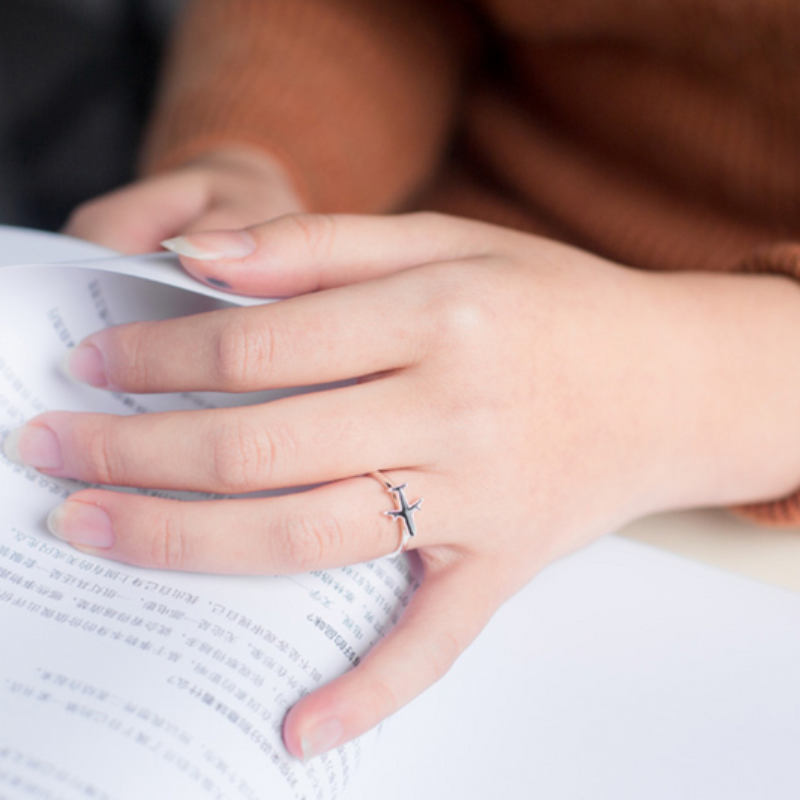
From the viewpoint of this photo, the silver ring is 26.4cm away.
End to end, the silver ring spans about 1.7cm.
